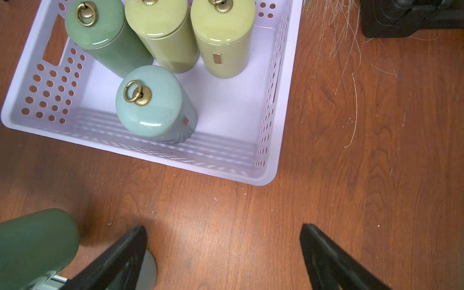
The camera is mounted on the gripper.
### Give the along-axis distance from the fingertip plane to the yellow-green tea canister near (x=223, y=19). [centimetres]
Around 16.2 cm forward.

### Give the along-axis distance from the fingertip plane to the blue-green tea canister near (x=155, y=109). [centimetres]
Around 11.0 cm forward.

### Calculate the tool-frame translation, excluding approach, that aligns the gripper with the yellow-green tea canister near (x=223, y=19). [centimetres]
Shift 0.5 cm left and 12.3 cm up.

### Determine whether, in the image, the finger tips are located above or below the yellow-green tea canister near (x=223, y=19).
The finger tips appear below the yellow-green tea canister near (x=223, y=19) in the image.

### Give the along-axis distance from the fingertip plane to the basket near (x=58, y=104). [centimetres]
Around 18.2 cm forward.

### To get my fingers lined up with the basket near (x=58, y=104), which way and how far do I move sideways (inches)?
Best guess: 10.1 in left.

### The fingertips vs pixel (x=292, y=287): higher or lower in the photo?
The fingertips are higher in the photo.

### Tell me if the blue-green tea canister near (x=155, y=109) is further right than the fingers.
no

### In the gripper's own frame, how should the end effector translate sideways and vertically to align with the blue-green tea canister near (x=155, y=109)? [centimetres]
You'd move 7.8 cm left and 4.0 cm up.

